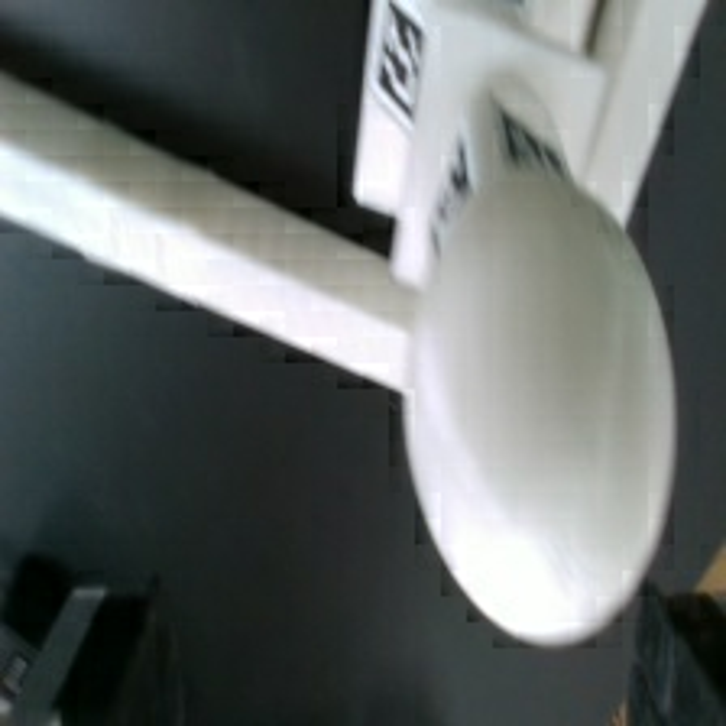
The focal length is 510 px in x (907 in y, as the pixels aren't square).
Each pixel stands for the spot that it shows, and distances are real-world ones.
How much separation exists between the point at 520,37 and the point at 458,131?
0.023m

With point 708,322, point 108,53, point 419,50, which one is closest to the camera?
point 419,50

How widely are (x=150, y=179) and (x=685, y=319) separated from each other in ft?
0.873

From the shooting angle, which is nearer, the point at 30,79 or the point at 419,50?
the point at 419,50

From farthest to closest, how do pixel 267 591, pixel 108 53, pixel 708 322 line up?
pixel 267 591, pixel 708 322, pixel 108 53

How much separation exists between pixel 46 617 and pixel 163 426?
12.9cm

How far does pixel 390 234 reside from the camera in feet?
0.833

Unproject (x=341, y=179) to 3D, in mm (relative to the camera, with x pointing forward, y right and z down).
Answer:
(245, -13, -48)

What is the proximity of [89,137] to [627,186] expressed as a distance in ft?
0.759

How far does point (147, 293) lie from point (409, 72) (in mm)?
161

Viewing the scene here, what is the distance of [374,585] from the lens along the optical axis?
1.145 ft

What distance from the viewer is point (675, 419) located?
0.288m

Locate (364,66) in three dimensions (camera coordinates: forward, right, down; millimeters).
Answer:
(226, -2, -72)

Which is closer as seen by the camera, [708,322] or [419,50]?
[419,50]

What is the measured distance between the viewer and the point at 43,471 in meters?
0.326

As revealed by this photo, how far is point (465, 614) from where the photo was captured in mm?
354

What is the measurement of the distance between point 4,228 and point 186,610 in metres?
0.186

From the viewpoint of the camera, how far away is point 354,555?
13.36 inches

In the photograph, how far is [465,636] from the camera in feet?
1.193

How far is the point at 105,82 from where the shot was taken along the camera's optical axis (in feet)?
0.766

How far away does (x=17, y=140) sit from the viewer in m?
0.217

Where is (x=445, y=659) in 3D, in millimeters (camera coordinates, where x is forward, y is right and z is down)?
(373, 56, 124)

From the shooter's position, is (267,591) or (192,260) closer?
(192,260)
